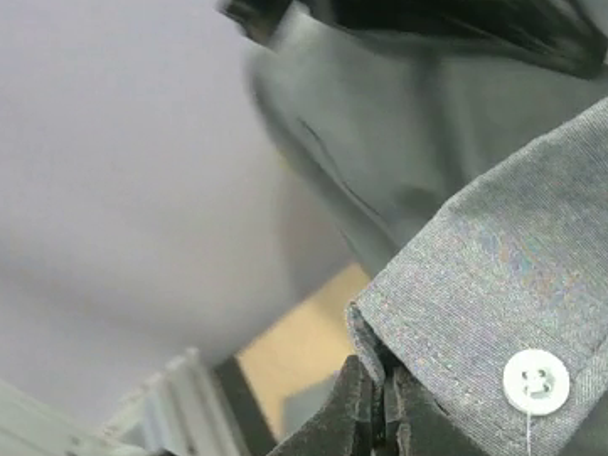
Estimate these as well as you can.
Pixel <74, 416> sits 29.3 inches from the camera.
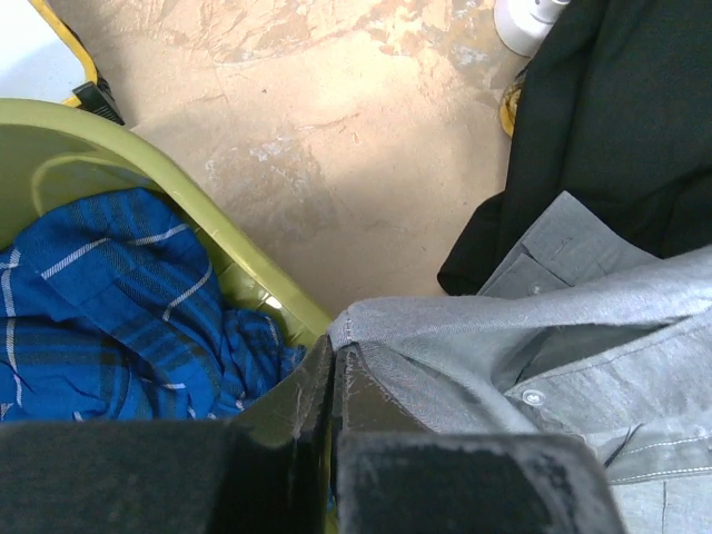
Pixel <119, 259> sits 8.9 inches from the camera.
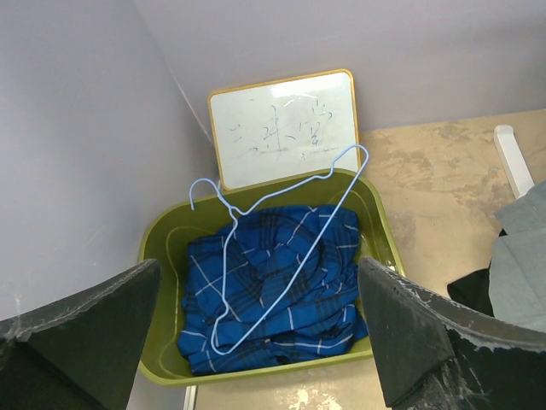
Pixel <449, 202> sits 24.7 inches from the camera.
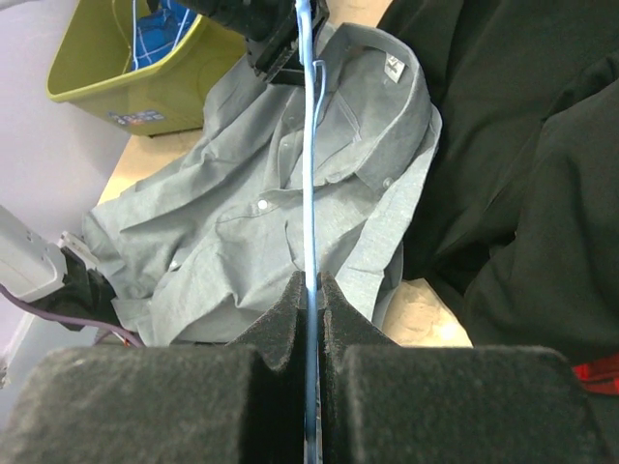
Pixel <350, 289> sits 12.9 inches from the camera.
